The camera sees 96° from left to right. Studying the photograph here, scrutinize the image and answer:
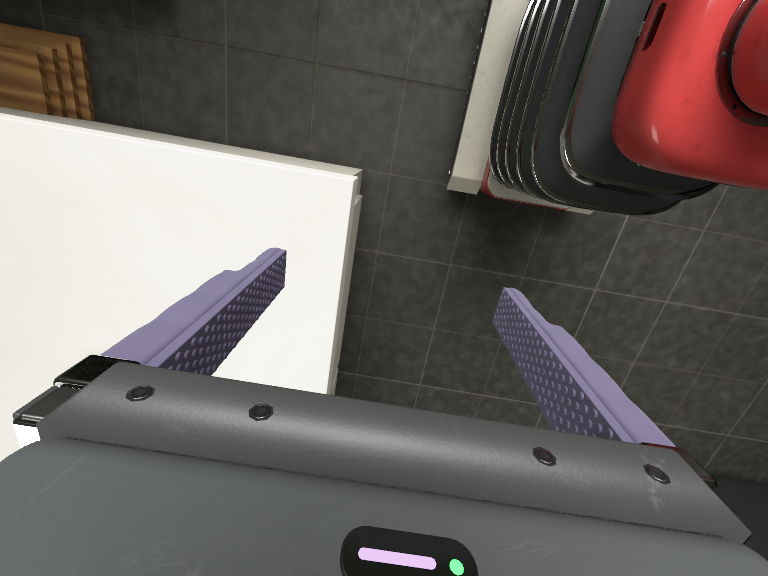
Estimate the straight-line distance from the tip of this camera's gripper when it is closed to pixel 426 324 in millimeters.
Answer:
1307

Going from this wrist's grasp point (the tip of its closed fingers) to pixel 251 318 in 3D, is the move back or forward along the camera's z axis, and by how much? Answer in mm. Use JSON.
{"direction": "back", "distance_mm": 50}

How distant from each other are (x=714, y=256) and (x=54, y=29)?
248.0cm

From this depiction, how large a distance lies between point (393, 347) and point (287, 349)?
1.07 m

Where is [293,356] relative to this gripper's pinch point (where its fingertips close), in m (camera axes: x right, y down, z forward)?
(-0.139, 0.102, 0.303)

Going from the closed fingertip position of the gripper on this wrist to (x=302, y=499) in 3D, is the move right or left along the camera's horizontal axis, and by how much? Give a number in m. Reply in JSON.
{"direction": "left", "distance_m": 0.018}

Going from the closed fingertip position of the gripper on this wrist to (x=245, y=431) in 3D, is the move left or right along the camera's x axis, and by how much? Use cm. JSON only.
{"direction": "left", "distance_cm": 3.1}

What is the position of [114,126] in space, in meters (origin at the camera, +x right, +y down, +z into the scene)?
(-0.921, -0.552, 1.179)

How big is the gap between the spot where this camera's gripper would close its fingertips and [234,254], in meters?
0.32

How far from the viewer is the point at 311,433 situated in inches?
2.62

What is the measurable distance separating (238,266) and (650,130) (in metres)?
0.57

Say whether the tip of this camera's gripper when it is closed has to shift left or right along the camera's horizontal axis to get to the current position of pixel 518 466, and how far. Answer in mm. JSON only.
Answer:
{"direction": "right", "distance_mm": 21}

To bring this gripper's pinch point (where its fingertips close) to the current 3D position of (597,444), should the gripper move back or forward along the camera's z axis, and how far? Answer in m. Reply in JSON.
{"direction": "back", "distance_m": 0.131}

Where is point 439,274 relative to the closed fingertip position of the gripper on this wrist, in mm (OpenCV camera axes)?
(221, -54, 1196)

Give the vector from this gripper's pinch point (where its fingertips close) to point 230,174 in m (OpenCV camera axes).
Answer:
(-0.190, -0.136, 0.208)

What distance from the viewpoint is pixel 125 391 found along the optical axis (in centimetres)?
6.8

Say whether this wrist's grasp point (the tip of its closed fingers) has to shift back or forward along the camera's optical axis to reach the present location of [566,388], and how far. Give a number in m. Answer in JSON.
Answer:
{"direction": "back", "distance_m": 0.082}

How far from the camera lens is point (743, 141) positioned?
0.44 meters

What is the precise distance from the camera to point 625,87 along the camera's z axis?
0.49 meters

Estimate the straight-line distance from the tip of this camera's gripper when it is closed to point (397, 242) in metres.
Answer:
1.17
